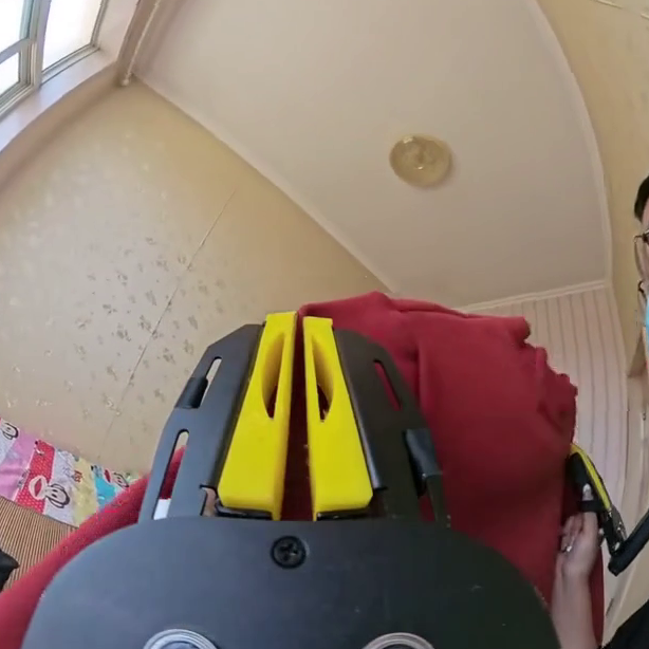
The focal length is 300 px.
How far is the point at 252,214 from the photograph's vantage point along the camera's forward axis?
2.29 m

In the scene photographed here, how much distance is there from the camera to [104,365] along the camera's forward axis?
1467 mm

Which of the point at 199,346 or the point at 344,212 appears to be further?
the point at 344,212

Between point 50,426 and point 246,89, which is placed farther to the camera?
point 246,89

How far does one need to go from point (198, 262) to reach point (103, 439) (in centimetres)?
133.3

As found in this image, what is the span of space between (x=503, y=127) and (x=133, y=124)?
8.515 feet

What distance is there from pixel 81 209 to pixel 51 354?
912mm

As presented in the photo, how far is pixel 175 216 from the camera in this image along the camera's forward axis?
184.7cm

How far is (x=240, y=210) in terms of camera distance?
2.21 meters

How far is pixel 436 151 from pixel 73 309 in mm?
2605

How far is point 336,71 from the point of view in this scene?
1.48 m

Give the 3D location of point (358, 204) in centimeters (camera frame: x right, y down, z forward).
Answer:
(31.3, -105.9, 250.0)

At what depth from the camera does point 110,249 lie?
5.012 feet

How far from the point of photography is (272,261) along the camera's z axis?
7.853 feet

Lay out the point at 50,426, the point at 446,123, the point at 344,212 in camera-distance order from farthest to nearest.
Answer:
the point at 344,212 → the point at 446,123 → the point at 50,426

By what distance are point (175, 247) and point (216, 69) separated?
1.33 meters

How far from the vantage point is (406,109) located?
1625mm

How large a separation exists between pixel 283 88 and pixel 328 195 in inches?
39.72

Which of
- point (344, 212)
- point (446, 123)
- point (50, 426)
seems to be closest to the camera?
point (50, 426)

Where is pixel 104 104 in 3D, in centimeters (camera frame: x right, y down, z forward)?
(-158.7, -161.9, 142.1)

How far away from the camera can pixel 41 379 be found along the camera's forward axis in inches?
46.47

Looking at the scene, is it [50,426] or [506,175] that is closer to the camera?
[50,426]

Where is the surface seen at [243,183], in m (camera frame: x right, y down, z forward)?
(-0.661, -1.173, 2.243)
